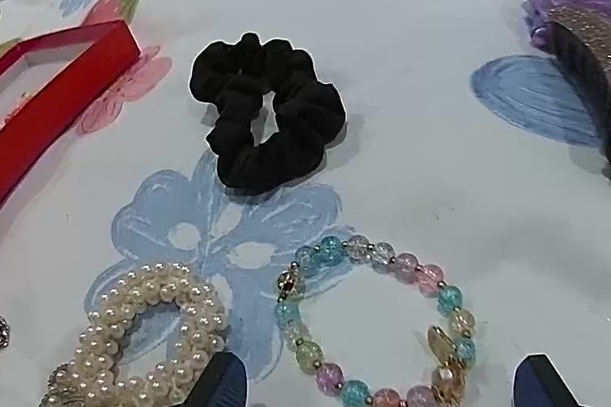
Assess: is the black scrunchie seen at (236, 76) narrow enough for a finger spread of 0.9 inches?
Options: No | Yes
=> No
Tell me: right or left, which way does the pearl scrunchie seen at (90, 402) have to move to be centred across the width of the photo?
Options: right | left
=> right
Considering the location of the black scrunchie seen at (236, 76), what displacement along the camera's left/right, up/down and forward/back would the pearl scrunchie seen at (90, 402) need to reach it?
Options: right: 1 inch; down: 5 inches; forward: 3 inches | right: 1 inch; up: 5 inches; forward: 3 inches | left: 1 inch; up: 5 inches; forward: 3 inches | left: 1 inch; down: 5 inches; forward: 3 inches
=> right: 1 inch; up: 5 inches; forward: 3 inches
